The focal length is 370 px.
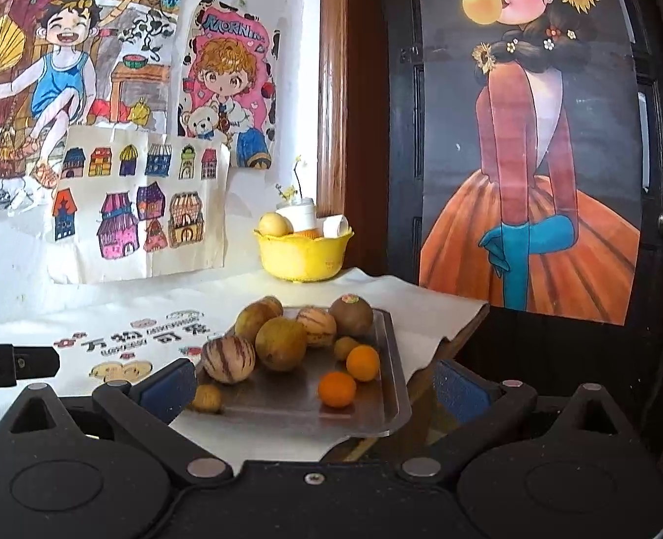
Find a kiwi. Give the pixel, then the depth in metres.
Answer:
[350, 314], 0.446 metres

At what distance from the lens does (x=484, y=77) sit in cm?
79.9

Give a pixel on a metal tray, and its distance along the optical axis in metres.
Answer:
(388, 377), 0.336 metres

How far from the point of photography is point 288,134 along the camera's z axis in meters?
0.847

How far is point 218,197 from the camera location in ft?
2.336

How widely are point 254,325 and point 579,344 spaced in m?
0.846

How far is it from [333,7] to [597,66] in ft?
2.262

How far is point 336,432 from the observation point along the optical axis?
25.2 cm

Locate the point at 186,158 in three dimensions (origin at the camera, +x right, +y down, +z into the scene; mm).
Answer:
(-273, -211, 635)

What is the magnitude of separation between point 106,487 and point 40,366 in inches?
6.66

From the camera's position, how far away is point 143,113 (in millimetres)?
545

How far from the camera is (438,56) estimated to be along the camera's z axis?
2.776ft

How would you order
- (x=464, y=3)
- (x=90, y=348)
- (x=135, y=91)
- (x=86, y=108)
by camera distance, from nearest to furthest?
(x=90, y=348), (x=86, y=108), (x=135, y=91), (x=464, y=3)

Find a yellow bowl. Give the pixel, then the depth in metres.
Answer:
(304, 254), 0.695 metres

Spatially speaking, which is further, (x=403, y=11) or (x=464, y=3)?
(x=403, y=11)

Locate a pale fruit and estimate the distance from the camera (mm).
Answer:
(273, 225), 682 mm

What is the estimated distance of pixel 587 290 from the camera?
76.3cm

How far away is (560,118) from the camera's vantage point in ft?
2.366

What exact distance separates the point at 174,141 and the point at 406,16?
0.755m

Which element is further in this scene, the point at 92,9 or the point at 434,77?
the point at 434,77

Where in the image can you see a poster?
[531, 156]

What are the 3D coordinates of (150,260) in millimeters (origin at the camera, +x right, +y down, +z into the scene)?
(-323, -16, 599)
